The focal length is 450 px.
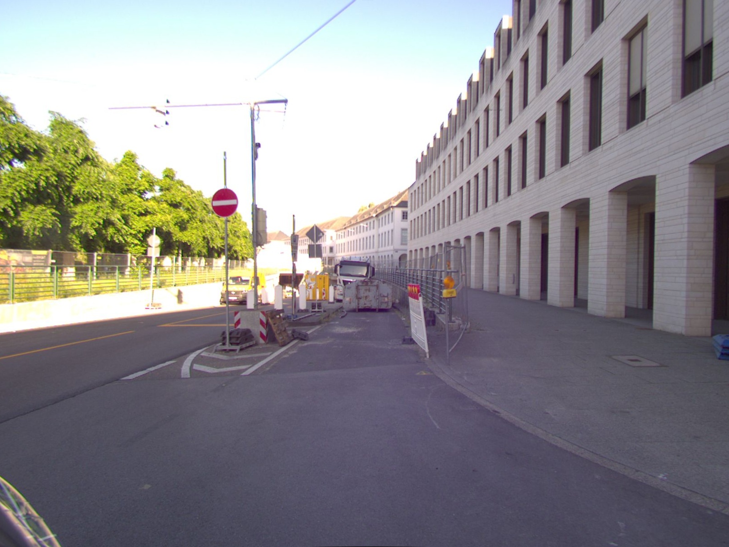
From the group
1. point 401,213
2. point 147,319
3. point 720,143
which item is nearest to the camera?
point 720,143

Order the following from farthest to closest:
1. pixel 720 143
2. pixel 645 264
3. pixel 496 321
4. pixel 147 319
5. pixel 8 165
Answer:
pixel 8 165 > pixel 147 319 > pixel 645 264 > pixel 496 321 > pixel 720 143

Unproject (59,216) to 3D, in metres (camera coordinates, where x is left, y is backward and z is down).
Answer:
(16.81, -25.33, -3.07)

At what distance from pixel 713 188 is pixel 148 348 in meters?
12.8

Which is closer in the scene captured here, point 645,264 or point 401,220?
point 645,264

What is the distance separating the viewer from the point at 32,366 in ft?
26.7

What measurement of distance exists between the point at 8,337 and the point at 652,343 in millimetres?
16150

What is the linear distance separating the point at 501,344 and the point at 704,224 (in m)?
5.03

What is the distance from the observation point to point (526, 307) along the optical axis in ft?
59.5

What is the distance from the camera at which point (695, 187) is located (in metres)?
9.61

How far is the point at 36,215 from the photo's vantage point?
23265mm

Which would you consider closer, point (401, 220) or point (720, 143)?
point (720, 143)

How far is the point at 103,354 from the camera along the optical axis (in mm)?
9435

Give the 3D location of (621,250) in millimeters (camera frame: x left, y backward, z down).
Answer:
(-7530, -13200, -635)

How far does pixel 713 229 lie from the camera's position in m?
9.58

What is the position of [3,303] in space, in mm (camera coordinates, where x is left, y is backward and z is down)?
(12125, -15454, 971)

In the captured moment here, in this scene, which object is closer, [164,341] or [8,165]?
[164,341]

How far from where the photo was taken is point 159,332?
14.0m

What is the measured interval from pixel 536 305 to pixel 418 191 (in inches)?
1584

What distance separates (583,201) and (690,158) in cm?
576

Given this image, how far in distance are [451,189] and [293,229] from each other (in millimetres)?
27097

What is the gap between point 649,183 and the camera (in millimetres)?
12455

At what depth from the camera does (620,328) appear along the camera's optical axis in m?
11.2
